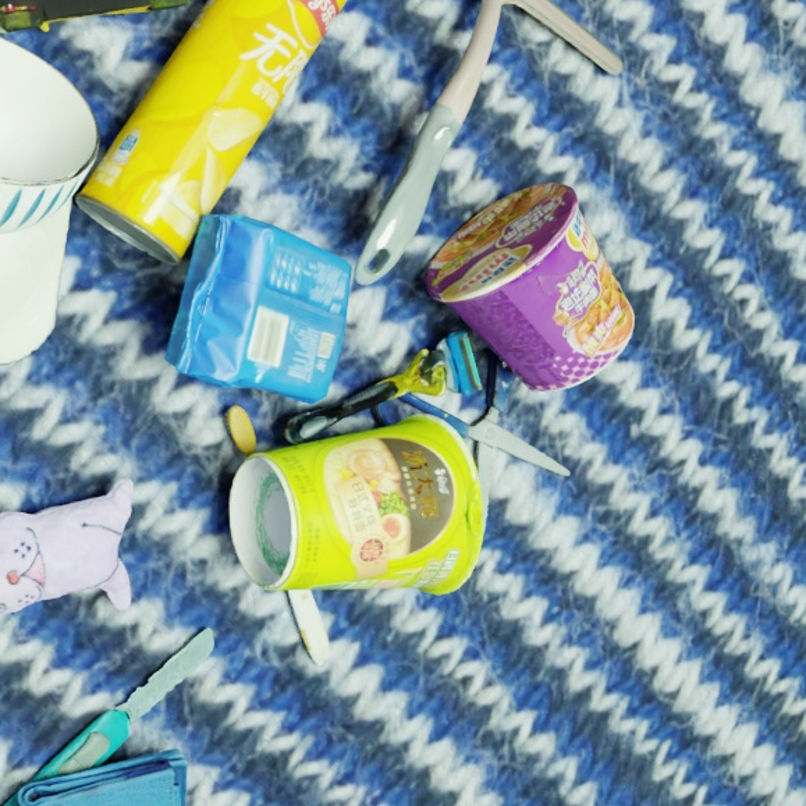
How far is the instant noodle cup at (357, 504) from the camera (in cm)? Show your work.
Edge pixels: (229, 507), (484, 507)
True size across the line of sight: about 15.2 cm
Apparent size = 484 - 229 = 255 px
Focal length: about 1280 px
Distance = focal length * true size / apparent size = 1280 * 15.2 / 255 = 76.3 cm
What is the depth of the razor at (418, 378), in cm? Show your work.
Edge pixels: (283, 426), (481, 370)
True size across the line of sight: about 13.0 cm
Apparent size = sqrt((481 - 283)^2 + (426 - 370)^2) = 206 px
Distance = focal length * true size / apparent size = 1280 * 13.0 / 206 = 80.8 cm
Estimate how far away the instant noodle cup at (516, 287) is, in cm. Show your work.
Edge pixels: (488, 205), (576, 385)
True size across the line of sight: about 12.7 cm
Apparent size = sqrt((576 - 488)^2 + (385 - 205)^2) = 200 px
Distance = focal length * true size / apparent size = 1280 * 12.7 / 200 = 81.3 cm
